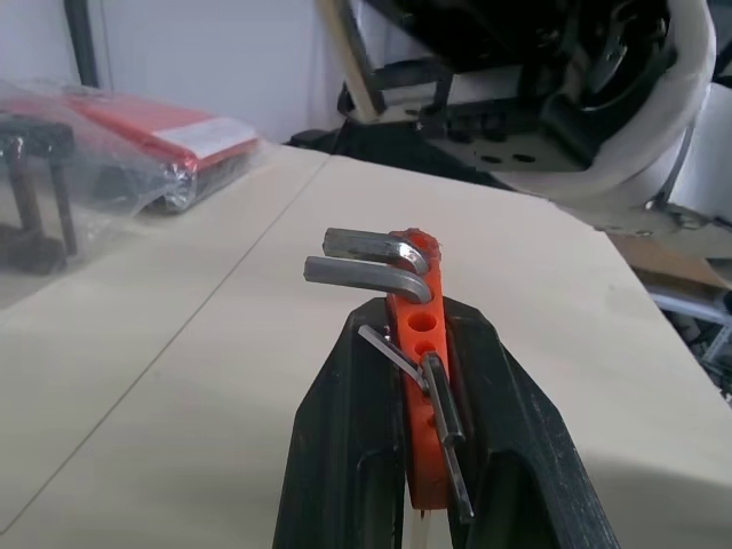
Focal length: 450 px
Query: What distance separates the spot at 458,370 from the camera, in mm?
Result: 70 mm
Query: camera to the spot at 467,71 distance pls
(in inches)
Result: 3.9 in
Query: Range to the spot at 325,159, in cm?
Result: 65.0 cm
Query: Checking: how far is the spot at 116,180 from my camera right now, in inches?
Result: 13.6 in
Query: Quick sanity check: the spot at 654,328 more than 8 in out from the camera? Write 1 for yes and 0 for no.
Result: 1
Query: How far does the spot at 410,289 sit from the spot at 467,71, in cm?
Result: 5.8 cm
